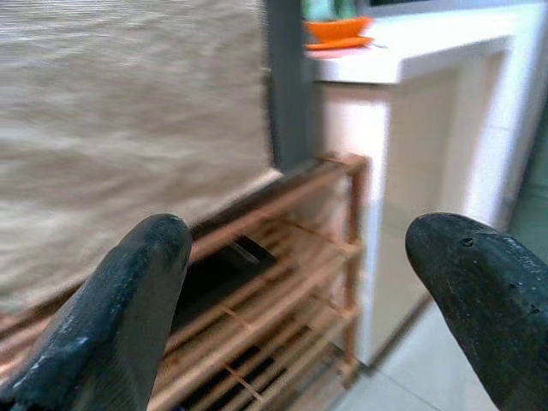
distance point x=386, y=364 to point x=384, y=110 (cm)	69
point x=110, y=27 depth from viewpoint (cm)	29
point x=110, y=27 to point x=311, y=272 straight line (cm)	50
point x=384, y=110 distance from viewpoint (cm)	57
